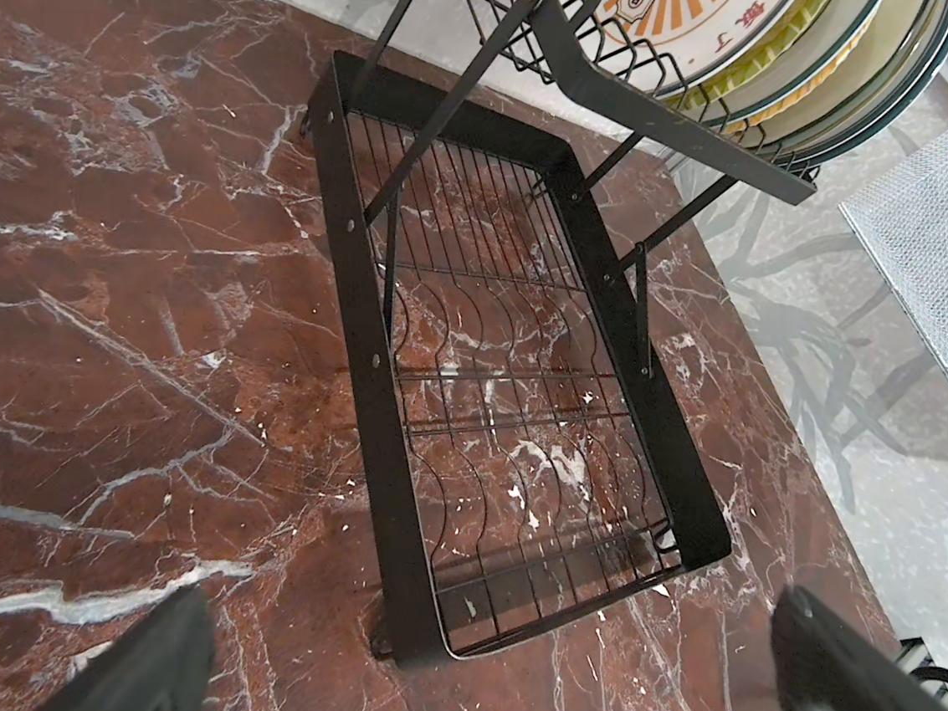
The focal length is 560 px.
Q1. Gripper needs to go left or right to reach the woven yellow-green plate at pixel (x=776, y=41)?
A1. My answer: right.

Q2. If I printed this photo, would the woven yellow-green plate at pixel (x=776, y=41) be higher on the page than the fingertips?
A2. Yes.

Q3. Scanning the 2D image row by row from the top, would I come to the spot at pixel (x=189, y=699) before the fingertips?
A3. No.

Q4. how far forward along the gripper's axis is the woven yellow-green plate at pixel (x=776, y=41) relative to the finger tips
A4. About 0.252 m, forward only.

